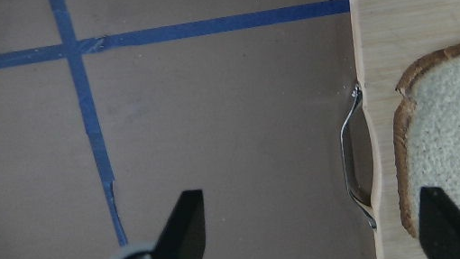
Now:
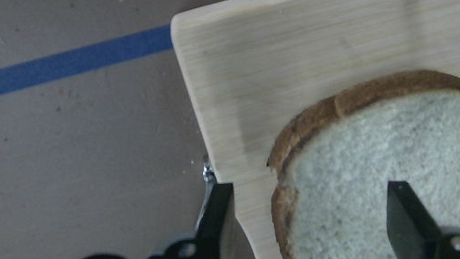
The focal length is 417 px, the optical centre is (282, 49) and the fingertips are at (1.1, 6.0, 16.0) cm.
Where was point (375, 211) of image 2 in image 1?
out of view
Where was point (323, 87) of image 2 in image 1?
[437, 42]
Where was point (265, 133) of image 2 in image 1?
[397, 68]
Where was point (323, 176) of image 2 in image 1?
[432, 96]
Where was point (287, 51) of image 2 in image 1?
[418, 17]
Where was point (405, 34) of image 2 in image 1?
out of view
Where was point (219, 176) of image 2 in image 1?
[365, 92]
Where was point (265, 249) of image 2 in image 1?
[385, 149]
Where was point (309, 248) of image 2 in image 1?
[417, 146]
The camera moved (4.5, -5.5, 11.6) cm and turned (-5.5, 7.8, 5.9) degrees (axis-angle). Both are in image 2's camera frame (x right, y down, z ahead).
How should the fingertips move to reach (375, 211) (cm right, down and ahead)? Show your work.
Same point in image 1: out of view, so can't triangulate
Estimated depth ≈ 18.0 cm
Right of the camera = (x - centre x) * depth / focal length = (375 - 282) * 18.0 / 417 = 4.0 cm
Down from the camera = (y - centre y) * depth / focal length = (211 - 49) * 18.0 / 417 = 7.0 cm
Offset = (right, down, depth) - fingertips = (4.0, 7.0, 18.0) - (1.1, 6.0, 16.0) = (2.9, 1.0, 2.0) cm
If I closed now, would that point be between the fingertips? no
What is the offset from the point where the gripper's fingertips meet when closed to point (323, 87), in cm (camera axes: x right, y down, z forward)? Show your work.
Same point in image 1: (437, 42)
Lens distortion: small
Corrected for the turn = (437, 42) rotated by (5.5, -7.8, -5.9) degrees = (373, -10)
Disparity in y = -10 - 87 = -97 px
Pixels from centre = -10 - 49 = -59 px
Depth = (focal length * move down - pixels from centre * move ahead) / disparity = (417 * (-5.5) - (-59) * 11.6) / (-97) = (-2293.5 - (-684.4)) / (-97) = -1609.1 / (-97) = 16.6 cm
Right of the camera = (x - centre x) * depth / focal length = (323 - 282) * 16.6 / 417 = 1.6 cm
Down from the camera = (y - centre y) * depth / focal length = (87 - 49) * 16.6 / 417 = 1.5 cm
Offset = (right, down, depth) - fingertips = (1.6, 1.5, 16.6) - (1.1, 6.0, 16.0) = (0.5, -4.5, 0.6) cm
If I closed now, would that point be between the fingertips? no
